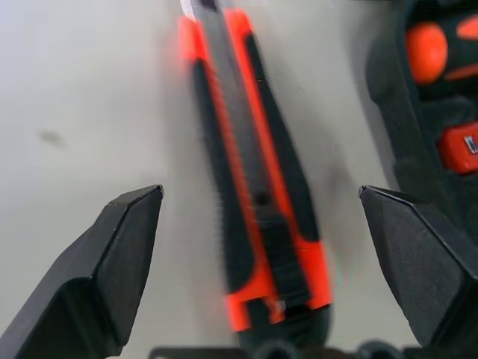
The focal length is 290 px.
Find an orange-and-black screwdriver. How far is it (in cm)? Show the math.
Position in the image: (442, 45)
Endpoints: (442, 17), (442, 96)
Size in the image = 96 - 17 = 79 px
Actual size ~ 2.9 cm
Depth = focal length * actual size / size in the image = 290 * 2.9 / 79 = 10.6 cm
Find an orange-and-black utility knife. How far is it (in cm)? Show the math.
Position in the image: (279, 295)
Endpoints: (215, 179), (299, 164)
Size in the image = sqrt((299 - 215)**2 + (179 - 164)**2) = 85 px
Actual size ~ 3.0 cm
Depth = focal length * actual size / size in the image = 290 * 3.0 / 85 = 10.2 cm
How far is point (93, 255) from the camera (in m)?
0.06
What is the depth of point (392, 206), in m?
0.09
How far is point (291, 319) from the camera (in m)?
0.10
